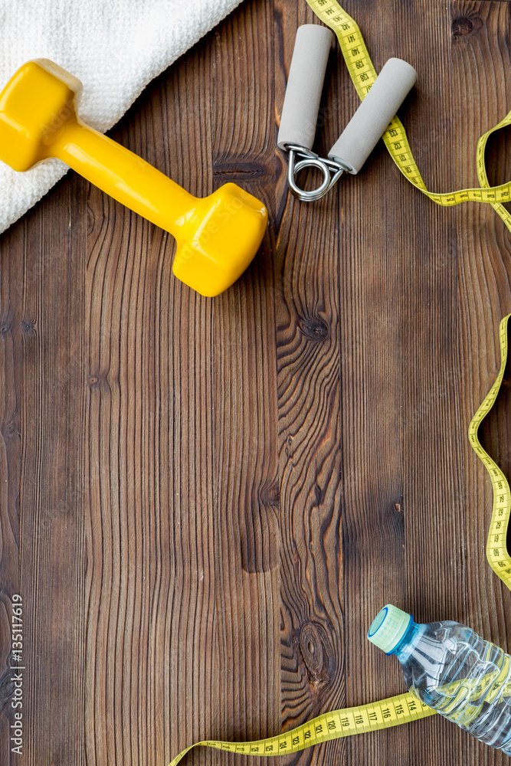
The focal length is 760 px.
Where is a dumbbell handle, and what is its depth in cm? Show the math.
Location: (122, 176)
Endpoints: (60, 133), (185, 217)
Apparent size = √((185 - 60)² + (217 - 133)²) = 151 px
Real size ≈ 10.1 cm
Distance = focal length × real size / apparent size = 760 × 10.1 / 151 = 50.8 cm
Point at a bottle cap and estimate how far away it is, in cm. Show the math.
Location: (389, 628)
Endpoints: (378, 647), (400, 609)
Apparent size = √((400 - 378)² + (647 - 609)²) = 44 px
Real size ≈ 2.9 cm
Distance = focal length × real size / apparent size = 760 × 2.9 / 44 = 50.1 cm
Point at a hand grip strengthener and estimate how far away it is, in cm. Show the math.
Location: (309, 109)
Endpoints: (309, 201), (331, 31)
Apparent size = √((331 - 309)² + (201 - 31)²) = 171 px
Real size ≈ 12.1 cm
Distance = focal length × real size / apparent size = 760 × 12.1 / 171 = 53.8 cm
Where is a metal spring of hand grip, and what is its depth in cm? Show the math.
Location: (311, 163)
Endpoints: (286, 148), (331, 188)
Apparent size = √((331 - 286)² + (188 - 148)²) = 60 px
Real size ≈ 4.2 cm
Distance = focal length × real size / apparent size = 760 × 4.2 / 60 = 53.2 cm
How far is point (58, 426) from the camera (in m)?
0.547
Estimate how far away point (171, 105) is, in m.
0.553
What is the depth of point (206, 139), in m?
0.551
